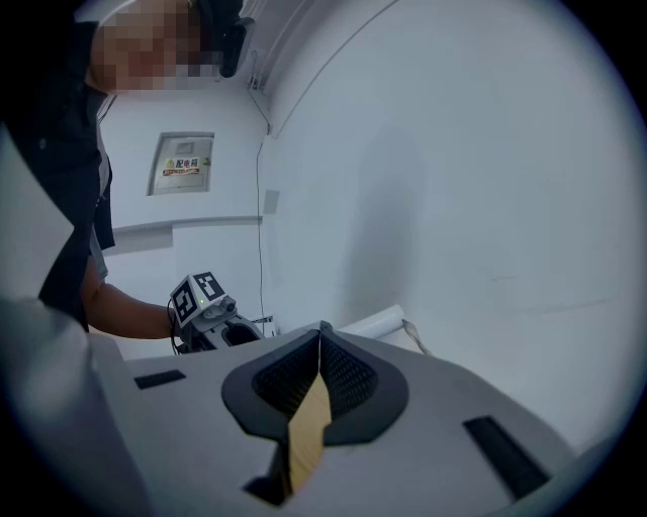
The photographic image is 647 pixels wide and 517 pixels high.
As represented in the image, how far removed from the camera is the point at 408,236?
1.234 feet

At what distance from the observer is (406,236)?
0.381 metres

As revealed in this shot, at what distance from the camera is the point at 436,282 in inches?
12.91

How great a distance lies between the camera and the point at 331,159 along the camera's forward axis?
56.3 centimetres

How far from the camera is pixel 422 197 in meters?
0.331

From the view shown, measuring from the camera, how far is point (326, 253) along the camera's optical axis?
65.9cm

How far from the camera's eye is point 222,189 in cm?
92.1

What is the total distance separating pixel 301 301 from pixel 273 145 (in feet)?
3.805

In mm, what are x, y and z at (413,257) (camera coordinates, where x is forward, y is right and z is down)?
(372, 239, 2)

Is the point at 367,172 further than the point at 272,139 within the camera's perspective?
No

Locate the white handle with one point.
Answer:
(373, 324)

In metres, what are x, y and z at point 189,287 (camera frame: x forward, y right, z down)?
(0.191, -0.210, 0.047)

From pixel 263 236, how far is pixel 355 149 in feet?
2.871

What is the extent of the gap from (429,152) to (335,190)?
35.4 centimetres

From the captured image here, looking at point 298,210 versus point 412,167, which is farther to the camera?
point 298,210

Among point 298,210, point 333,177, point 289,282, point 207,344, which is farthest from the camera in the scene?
point 289,282

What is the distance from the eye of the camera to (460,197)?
0.258 m

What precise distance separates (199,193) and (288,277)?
0.856m
